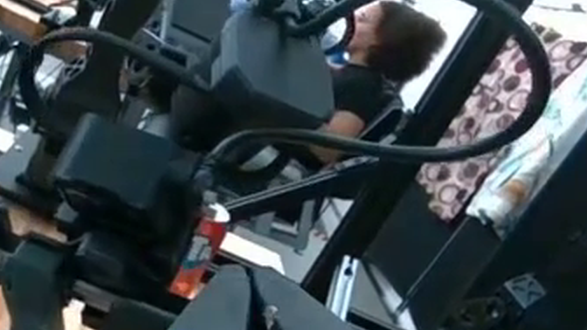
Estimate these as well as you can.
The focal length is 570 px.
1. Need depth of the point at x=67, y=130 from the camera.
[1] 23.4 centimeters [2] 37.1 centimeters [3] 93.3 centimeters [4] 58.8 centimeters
4
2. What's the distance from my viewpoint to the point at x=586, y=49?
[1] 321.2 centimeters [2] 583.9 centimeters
1
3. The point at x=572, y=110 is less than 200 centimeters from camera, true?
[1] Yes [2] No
2
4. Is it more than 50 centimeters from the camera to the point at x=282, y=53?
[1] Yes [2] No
2
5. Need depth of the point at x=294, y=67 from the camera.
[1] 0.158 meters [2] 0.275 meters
2
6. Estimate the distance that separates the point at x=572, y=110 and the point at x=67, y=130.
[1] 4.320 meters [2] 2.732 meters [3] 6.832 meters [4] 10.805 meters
2
